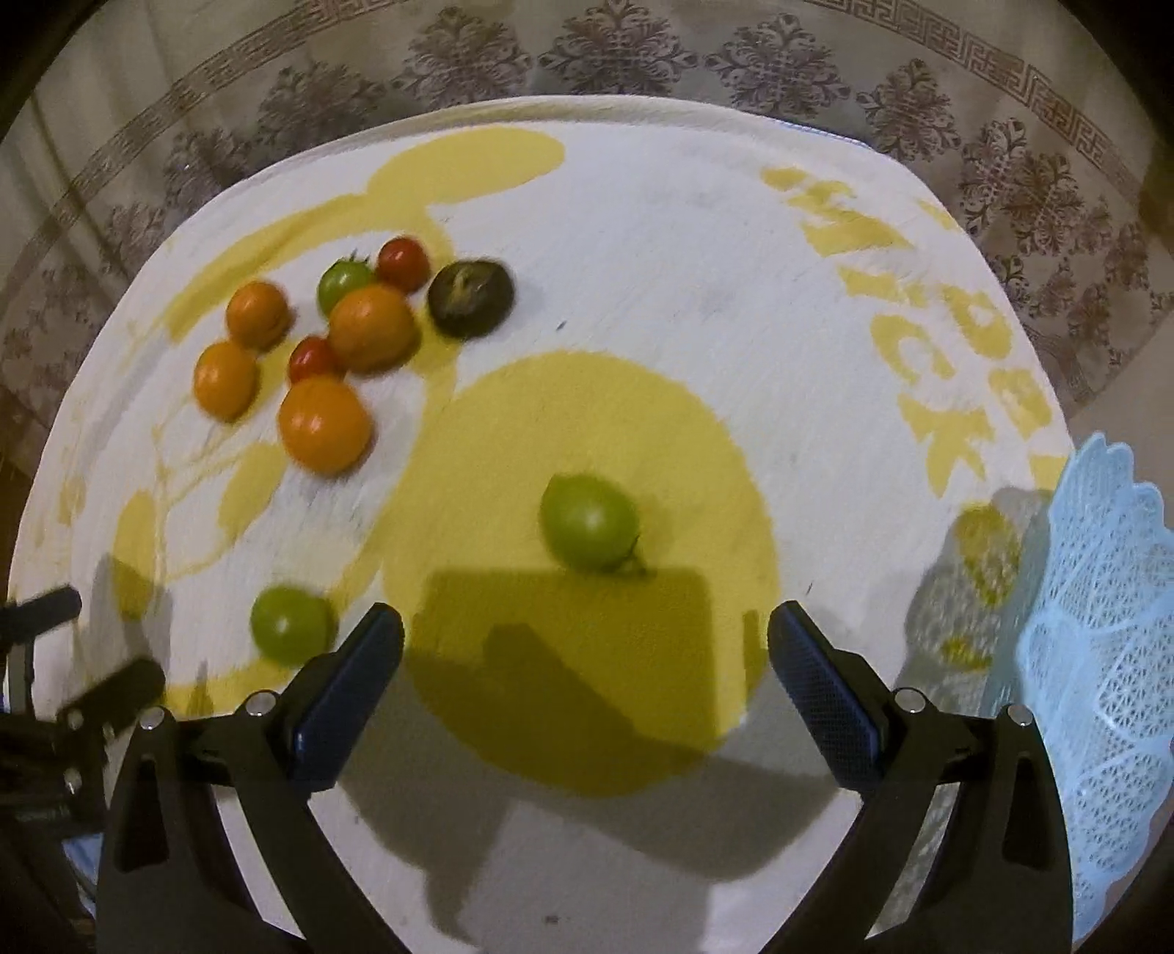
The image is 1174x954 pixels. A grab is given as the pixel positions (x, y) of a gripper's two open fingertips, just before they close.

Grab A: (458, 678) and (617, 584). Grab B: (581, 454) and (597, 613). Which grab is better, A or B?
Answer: B

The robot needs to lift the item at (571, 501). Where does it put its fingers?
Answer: [[513, 549], [668, 510]]

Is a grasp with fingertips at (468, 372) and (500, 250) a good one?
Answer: Yes

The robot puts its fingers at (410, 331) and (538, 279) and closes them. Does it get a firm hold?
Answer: No

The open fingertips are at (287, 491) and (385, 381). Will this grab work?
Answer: Yes

